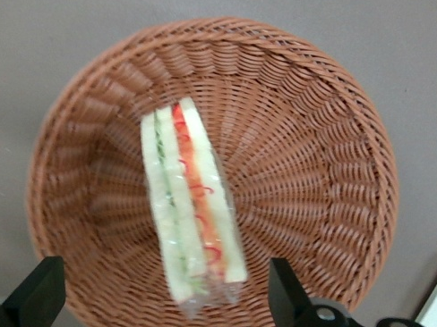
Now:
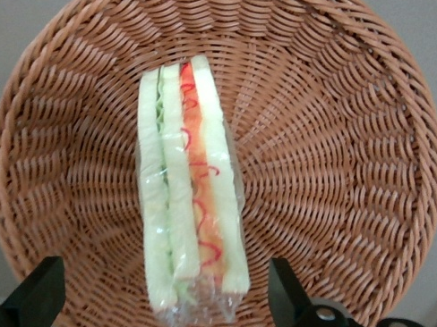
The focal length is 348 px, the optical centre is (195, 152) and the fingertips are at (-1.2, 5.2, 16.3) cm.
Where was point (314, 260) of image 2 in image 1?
[307, 251]
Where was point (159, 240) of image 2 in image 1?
[173, 250]
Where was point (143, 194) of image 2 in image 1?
[156, 216]
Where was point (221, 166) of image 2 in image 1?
[214, 186]
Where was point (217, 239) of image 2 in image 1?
[216, 243]
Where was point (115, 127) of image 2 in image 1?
[125, 163]
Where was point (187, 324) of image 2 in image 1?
[203, 309]
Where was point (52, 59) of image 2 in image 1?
[69, 117]
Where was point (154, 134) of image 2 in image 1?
[158, 167]
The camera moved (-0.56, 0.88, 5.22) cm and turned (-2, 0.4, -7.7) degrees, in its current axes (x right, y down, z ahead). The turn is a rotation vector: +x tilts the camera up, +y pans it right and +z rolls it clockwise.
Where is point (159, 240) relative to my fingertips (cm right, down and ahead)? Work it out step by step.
In image 1: (173, 250)
Lens distortion: small
With the camera's turn undone = (173, 250) rotated by (2, -0.4, 7.7) degrees = (159, 233)
Parallax in y = 233 - 240 = -7 px, too small to triangulate
Estimated depth ~ 16.6 cm
Right of the camera = (x - centre x) * depth / focal length = (159 - 195) * 16.6 / 348 = -1.7 cm
Down from the camera = (y - centre y) * depth / focal length = (240 - 152) * 16.6 / 348 = 4.2 cm
From the fingertips = (right, down, depth) - fingertips = (-1.7, 4.2, 16.6) - (-1.2, 5.2, 16.3) = (-0.5, -1.0, 0.3) cm
Between the fingers? yes
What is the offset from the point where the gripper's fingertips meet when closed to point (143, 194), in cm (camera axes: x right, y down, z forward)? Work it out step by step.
In image 1: (156, 216)
Lens distortion: small
With the camera's turn undone = (156, 216) rotated by (2, -0.4, 7.7) degrees = (146, 198)
Parallax in y = 198 - 194 = 4 px, too small to triangulate
Estimated depth ~ 17.9 cm
Right of the camera = (x - centre x) * depth / focal length = (143 - 195) * 17.9 / 348 = -2.7 cm
Down from the camera = (y - centre y) * depth / focal length = (194 - 152) * 17.9 / 348 = 2.2 cm
From the fingertips = (right, down, depth) - fingertips = (-2.7, 2.2, 17.9) - (-1.2, 5.2, 16.3) = (-1.5, -3.0, 1.6) cm
Between the fingers? no
